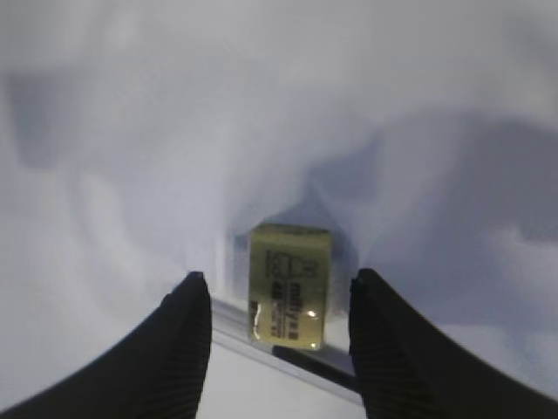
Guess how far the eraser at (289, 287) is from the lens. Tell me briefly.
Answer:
I'd say 11.6 cm.
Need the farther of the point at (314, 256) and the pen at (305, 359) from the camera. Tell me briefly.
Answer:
The farther one is the pen at (305, 359).
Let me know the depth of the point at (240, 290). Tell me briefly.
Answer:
Estimated at 13.3 cm.
